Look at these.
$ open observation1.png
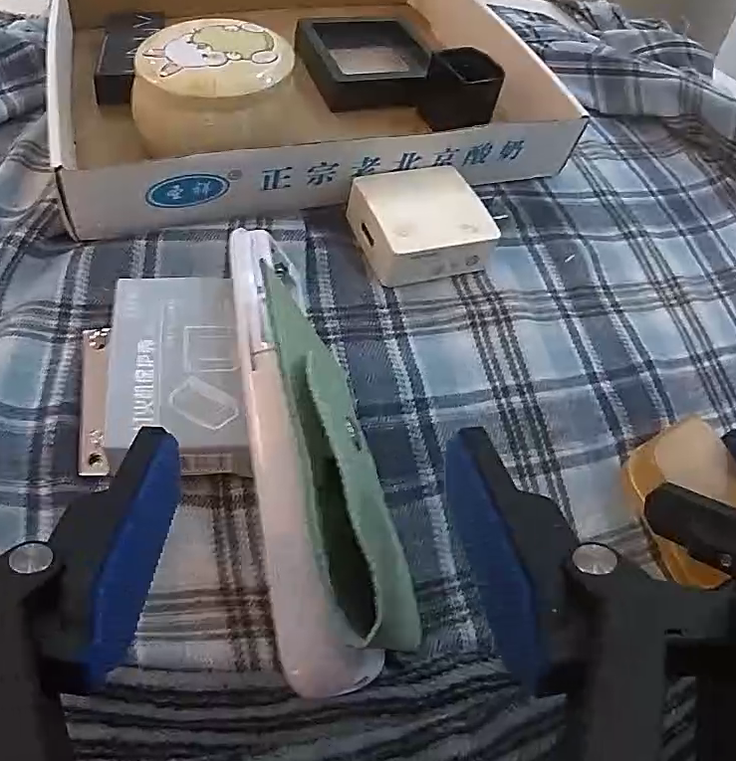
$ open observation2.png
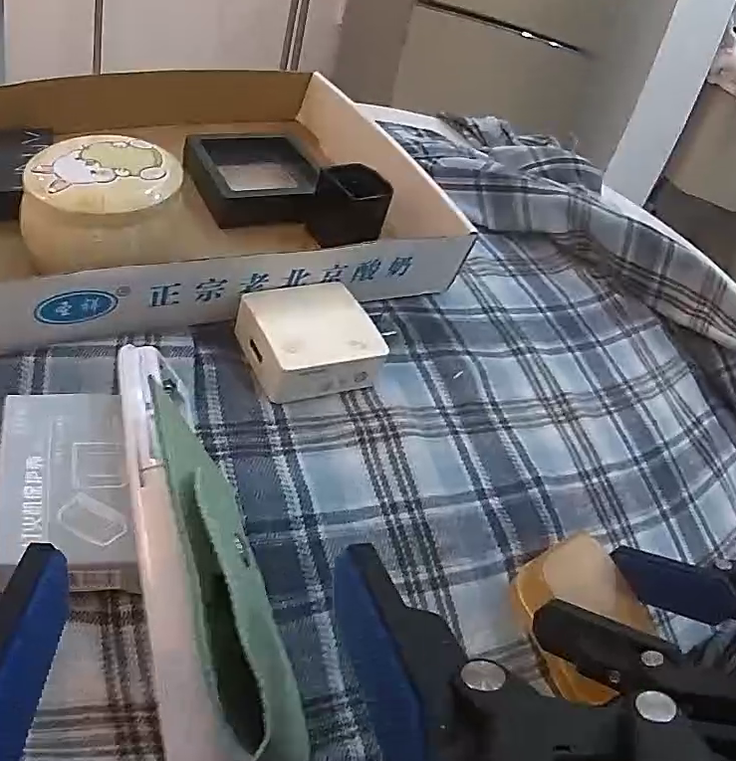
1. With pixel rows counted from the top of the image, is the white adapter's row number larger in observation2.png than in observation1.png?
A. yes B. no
A. yes
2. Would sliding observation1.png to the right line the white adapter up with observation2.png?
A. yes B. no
B. no
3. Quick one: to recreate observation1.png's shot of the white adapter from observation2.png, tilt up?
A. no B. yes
A. no
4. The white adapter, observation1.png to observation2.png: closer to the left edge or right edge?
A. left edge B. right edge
A. left edge
